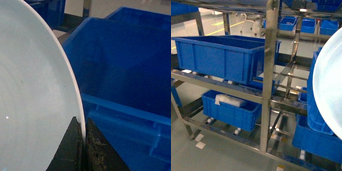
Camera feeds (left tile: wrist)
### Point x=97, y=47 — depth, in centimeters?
71cm

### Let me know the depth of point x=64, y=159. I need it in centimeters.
7cm

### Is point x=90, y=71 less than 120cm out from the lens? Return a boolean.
true

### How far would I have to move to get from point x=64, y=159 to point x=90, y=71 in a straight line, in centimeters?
63cm

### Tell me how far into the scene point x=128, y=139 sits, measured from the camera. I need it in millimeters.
317mm

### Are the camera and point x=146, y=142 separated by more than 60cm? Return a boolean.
false

